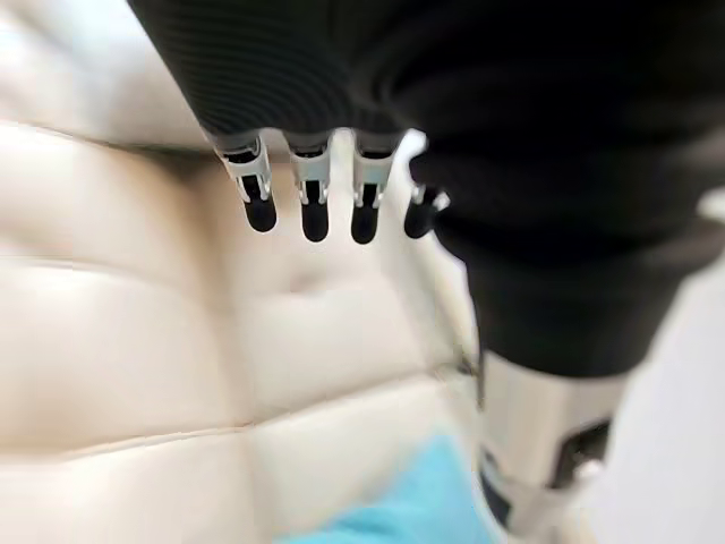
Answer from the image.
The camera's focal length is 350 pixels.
Tell me how far into the scene the point at (491, 470) sits, measured from the camera. (in millimeters)

95 mm

Give me the direct distance from the point at (329, 406) to the point at (314, 461). (in millimeters)

74 mm

Which lies at the greater depth: the point at (272, 248) or the point at (620, 336)?

the point at (272, 248)

Estimate the distance from the camera to the point at (314, 461). (in millimeters)

433 mm

Order the point at (475, 214) and the point at (329, 406) by distance to the camera: which is closest?

the point at (475, 214)

